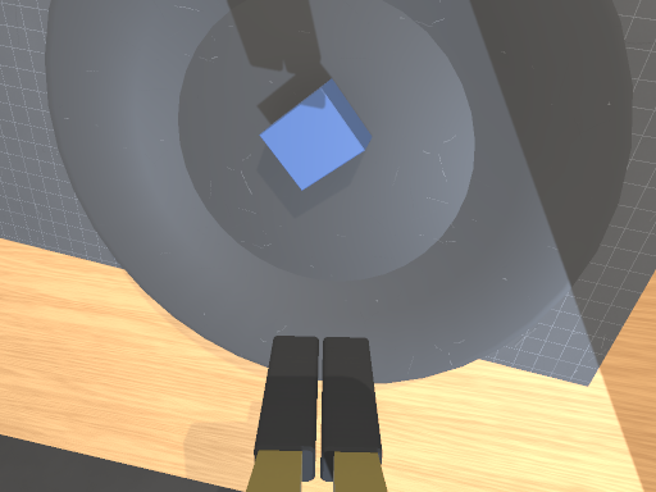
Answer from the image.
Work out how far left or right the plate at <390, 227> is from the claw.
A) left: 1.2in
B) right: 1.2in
B) right: 1.2in
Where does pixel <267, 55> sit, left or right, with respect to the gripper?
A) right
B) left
B) left
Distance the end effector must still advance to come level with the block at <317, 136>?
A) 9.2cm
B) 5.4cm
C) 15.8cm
A) 9.2cm
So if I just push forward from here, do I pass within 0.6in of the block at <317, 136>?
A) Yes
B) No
B) No
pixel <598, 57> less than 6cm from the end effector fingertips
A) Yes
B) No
B) No
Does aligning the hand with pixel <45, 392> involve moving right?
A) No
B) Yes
A) No
